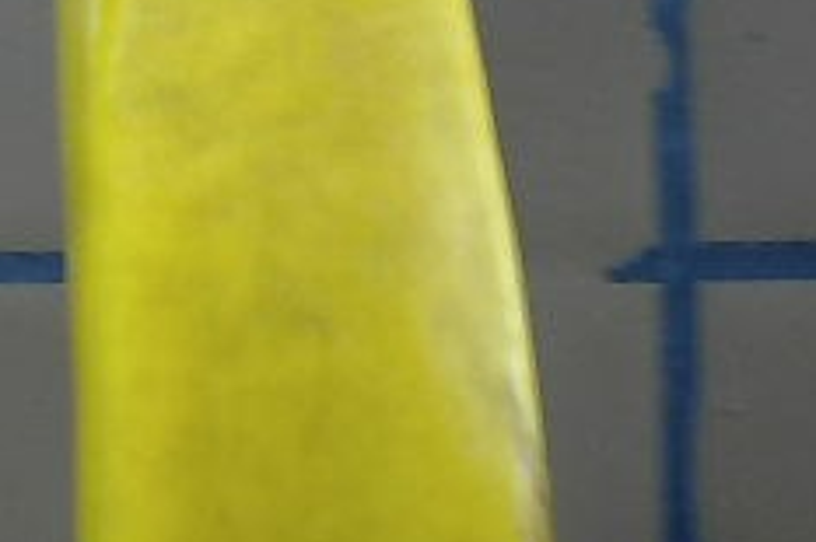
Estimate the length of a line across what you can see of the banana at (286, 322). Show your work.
Actual size: about 3.3 cm
Edge pixels: (75, 335), (522, 309)
Size in pixels = sqrt((522 - 75)^2 + (335 - 309)^2) = 448 px
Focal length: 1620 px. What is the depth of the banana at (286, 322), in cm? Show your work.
Depth = focal length * actual size / size in pixels = 1620 * 3.3 / 448 = 11.9 cm
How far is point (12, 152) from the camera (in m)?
0.505
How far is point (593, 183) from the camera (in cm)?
42.7
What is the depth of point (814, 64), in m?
0.407
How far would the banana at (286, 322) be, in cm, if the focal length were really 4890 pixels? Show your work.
Depth = focal length * actual size / size in pixels = 4890 * 3.3 / 448 = 36.0 cm
